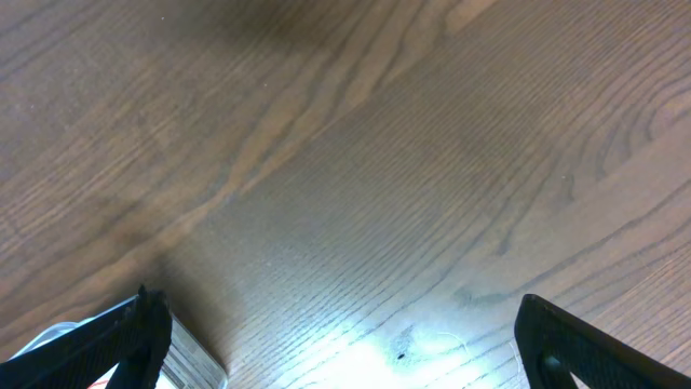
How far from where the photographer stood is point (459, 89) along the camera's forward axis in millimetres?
297

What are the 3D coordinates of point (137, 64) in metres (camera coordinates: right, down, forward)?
(-0.172, -0.108, 0.291)

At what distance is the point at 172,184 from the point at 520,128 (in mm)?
302

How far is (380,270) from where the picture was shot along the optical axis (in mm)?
303

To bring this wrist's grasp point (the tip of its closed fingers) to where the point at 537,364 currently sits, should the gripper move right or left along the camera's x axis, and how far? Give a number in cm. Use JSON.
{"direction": "right", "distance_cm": 4.8}

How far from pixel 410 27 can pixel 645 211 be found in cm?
26.0

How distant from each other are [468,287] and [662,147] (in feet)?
0.69

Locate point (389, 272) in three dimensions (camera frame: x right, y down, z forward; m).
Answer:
(0.041, 0.069, 0.303)

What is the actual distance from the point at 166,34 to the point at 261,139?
0.12 m

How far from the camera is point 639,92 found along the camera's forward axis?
11.78 inches

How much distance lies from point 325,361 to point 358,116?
0.705 ft

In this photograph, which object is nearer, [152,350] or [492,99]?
[152,350]

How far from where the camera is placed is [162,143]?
11.61 inches

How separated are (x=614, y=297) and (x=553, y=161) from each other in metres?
0.14

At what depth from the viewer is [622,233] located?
1.002 ft

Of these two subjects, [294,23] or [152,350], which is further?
[294,23]

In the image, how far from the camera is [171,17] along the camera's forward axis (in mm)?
290

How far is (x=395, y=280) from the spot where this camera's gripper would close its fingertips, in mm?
218

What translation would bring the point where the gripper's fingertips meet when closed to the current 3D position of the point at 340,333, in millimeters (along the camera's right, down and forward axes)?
(-1, 88, 211)

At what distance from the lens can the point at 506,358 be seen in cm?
30.9

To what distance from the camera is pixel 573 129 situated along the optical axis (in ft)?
0.98

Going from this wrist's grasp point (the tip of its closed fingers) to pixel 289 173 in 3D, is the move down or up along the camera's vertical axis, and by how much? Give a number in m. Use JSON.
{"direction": "up", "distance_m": 0.051}

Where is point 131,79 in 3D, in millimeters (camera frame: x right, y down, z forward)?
(-177, -95, 291)

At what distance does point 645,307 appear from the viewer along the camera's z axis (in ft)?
1.01

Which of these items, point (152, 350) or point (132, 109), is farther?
point (132, 109)
